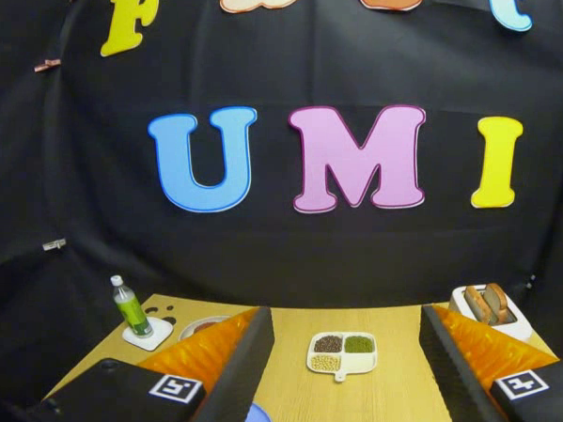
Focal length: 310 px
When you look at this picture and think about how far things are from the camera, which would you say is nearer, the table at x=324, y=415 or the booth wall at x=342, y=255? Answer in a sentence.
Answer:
From the camera's viewpoint, the closer of the table at x=324, y=415 and the booth wall at x=342, y=255 is the table.
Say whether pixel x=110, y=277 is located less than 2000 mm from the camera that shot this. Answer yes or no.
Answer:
Yes
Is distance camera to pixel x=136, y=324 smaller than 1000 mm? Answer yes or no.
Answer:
Yes
